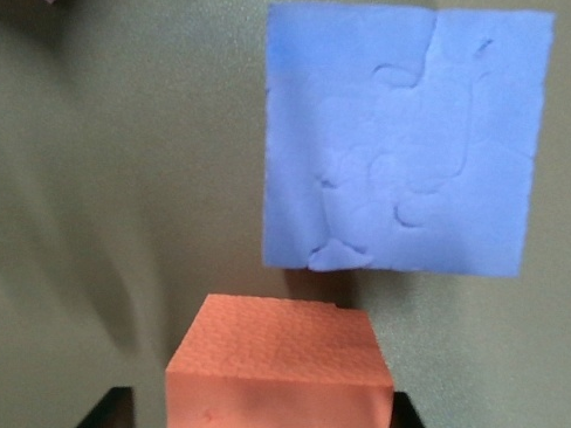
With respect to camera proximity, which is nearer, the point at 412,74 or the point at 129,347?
the point at 412,74

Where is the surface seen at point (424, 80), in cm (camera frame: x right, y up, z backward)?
(3.0, 2.9, -10.1)

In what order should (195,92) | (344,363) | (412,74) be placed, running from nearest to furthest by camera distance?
(412,74)
(344,363)
(195,92)

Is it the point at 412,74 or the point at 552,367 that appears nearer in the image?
the point at 412,74

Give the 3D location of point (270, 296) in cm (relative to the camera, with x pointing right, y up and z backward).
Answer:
(-0.6, -3.1, -17.1)

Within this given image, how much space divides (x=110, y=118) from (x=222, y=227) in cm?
5.5

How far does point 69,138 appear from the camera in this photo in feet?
0.54

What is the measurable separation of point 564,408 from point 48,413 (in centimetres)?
20.9

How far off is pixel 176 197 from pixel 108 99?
1.60 inches

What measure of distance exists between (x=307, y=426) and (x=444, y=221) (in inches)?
2.47

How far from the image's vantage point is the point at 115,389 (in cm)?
14.3

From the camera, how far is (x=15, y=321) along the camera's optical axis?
17.4 cm

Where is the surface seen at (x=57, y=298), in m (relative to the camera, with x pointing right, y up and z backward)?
(-0.088, -0.033, -0.172)

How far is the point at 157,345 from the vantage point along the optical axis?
0.17 metres

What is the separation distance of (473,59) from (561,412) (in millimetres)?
153

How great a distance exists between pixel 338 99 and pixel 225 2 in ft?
0.25

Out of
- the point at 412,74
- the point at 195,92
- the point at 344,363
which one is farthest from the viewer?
the point at 195,92

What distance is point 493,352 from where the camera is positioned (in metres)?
0.17

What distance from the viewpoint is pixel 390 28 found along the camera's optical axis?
9.9 cm

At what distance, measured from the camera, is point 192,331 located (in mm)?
136

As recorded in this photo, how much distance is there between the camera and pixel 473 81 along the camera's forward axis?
0.332 feet

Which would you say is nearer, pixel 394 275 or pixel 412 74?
pixel 412 74

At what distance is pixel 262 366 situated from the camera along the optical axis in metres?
0.12
